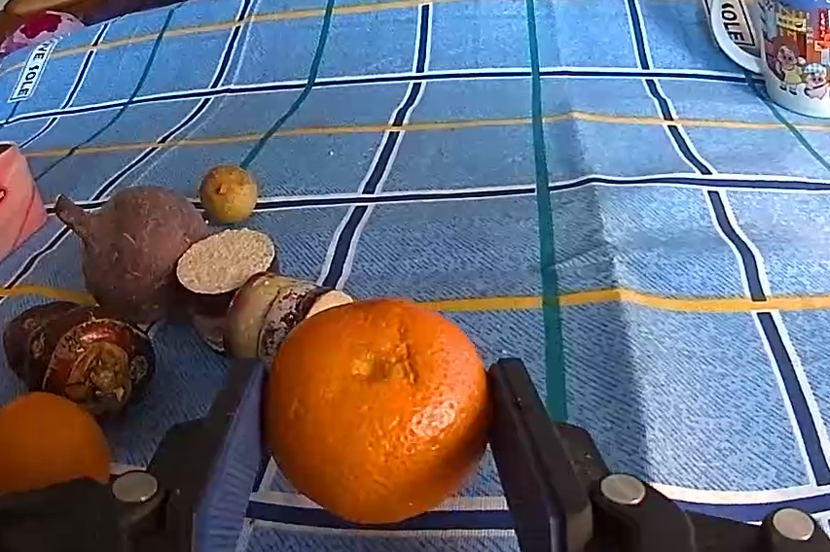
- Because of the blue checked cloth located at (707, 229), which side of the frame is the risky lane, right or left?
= right
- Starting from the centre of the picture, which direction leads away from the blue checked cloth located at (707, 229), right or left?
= left
